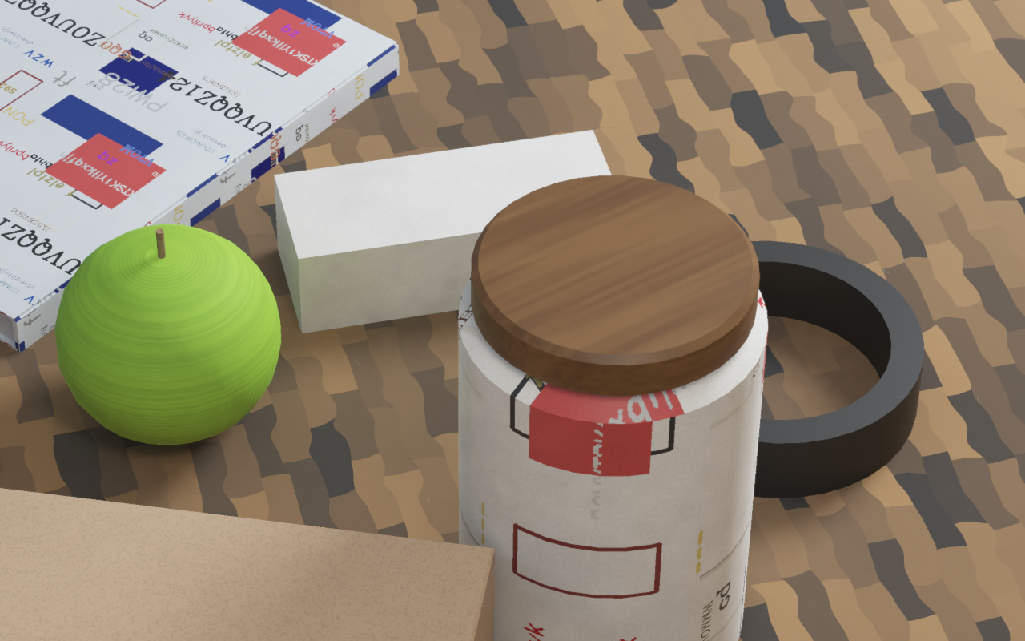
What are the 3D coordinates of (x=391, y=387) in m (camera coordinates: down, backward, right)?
(0.022, -1.027, -0.040)

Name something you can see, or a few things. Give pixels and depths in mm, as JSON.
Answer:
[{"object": "block", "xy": [407, 224], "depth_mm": 1037}]

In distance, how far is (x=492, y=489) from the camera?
87.5 centimetres

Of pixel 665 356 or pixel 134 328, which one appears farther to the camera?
pixel 134 328

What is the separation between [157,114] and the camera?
3.638ft

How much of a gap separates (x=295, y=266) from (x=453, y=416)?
0.241 feet

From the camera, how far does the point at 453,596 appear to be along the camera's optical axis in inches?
34.28

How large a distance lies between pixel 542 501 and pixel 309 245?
19.7 cm

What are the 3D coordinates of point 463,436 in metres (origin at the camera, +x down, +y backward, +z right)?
(0.032, -0.883, -0.014)

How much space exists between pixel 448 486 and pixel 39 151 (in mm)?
208

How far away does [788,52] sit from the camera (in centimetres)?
116.4

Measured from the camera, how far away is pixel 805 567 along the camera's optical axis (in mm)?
968

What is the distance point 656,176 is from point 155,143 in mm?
176

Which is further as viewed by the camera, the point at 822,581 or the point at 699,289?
the point at 822,581

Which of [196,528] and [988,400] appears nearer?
[196,528]

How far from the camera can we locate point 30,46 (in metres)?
1.138

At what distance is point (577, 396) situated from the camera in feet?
2.749

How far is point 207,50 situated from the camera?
3.731 ft
